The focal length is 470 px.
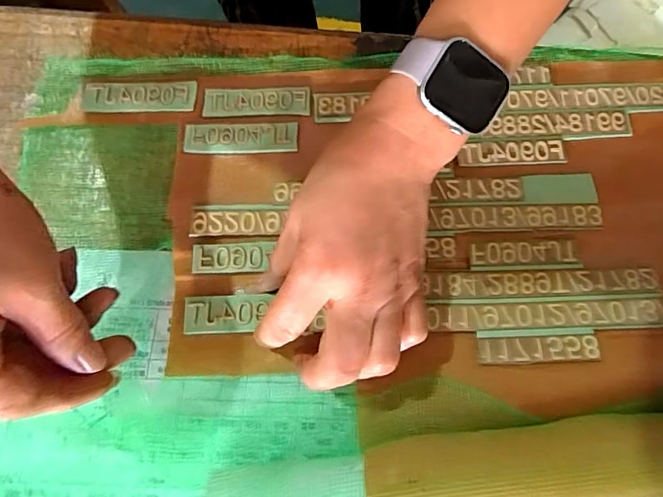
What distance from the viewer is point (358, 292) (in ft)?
0.743

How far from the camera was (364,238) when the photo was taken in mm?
222

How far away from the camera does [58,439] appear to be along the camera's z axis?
28.6 cm

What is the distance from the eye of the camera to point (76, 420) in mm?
288

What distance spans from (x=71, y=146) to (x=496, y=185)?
10.92 inches

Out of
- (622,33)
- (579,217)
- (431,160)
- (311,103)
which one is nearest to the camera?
(431,160)

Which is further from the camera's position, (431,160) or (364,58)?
(364,58)

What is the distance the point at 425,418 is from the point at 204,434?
0.120 m

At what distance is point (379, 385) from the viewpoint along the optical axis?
26.7cm

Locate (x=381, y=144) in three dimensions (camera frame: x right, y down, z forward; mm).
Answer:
(25, -51, 222)

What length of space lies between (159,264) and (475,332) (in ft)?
0.625

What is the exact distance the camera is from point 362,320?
23.0 cm

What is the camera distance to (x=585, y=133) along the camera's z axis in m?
0.289

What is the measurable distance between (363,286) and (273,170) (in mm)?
116

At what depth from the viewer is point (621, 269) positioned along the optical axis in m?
0.268

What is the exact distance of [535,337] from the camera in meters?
0.262

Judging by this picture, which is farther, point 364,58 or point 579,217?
point 364,58

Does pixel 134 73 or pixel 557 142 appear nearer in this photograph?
pixel 557 142

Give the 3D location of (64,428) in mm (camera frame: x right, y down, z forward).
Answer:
(-142, 95, 288)

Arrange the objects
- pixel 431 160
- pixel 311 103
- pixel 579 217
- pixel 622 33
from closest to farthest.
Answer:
pixel 431 160, pixel 579 217, pixel 311 103, pixel 622 33

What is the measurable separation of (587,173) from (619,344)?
10.7cm

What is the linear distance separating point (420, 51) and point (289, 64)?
5.32 inches

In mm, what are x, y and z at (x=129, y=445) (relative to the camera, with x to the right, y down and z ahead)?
(-107, 105, 284)
